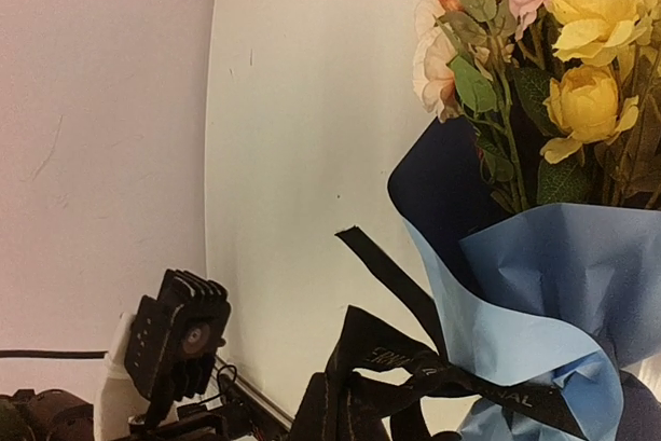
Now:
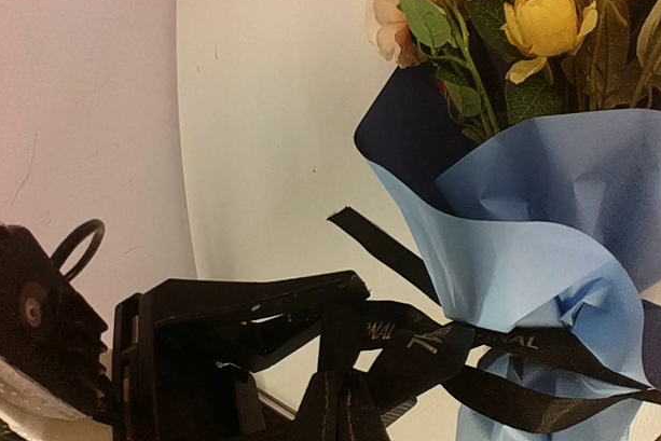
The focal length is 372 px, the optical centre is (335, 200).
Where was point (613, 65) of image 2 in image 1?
[642, 154]
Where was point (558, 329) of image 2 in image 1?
[549, 389]
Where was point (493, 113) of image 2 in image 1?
[522, 182]
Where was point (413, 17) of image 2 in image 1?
[462, 82]
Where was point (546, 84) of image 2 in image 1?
[577, 165]
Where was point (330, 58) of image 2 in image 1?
[368, 89]
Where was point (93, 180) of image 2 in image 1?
[114, 168]
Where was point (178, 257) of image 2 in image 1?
[189, 251]
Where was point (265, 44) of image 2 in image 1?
[303, 61]
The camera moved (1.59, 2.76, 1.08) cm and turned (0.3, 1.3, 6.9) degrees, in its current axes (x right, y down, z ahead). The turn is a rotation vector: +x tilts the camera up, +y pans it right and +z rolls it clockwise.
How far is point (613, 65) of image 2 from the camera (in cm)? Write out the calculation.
Same point in image 1: (642, 154)
Lens distortion: too large to triangulate
Depth by eye ~ 15.4 cm
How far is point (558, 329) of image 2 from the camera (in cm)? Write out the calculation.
Same point in image 1: (549, 389)
Lens distortion: too large to triangulate
Depth by eye ~ 16.8 cm
